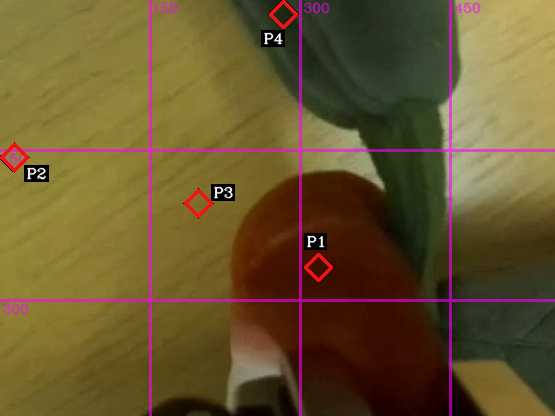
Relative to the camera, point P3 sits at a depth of 21.1 centimetres.
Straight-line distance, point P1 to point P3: 7.3 centimetres.
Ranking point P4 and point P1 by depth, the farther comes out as point P4.
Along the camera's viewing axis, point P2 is 20.1 centimetres out.
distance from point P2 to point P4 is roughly 7.9 centimetres
